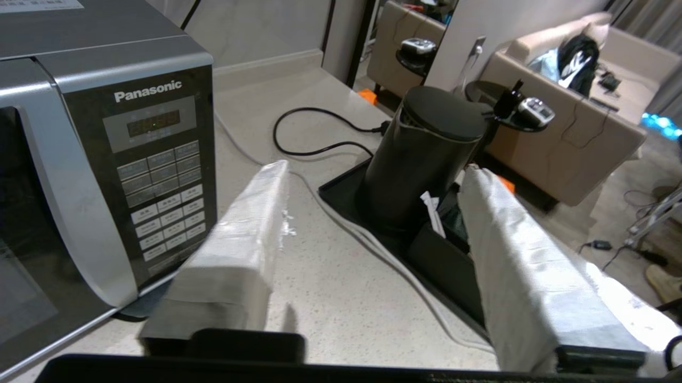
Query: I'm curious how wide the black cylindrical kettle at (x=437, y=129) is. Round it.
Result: 4 inches
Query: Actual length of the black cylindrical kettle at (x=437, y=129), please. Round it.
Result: 9 inches
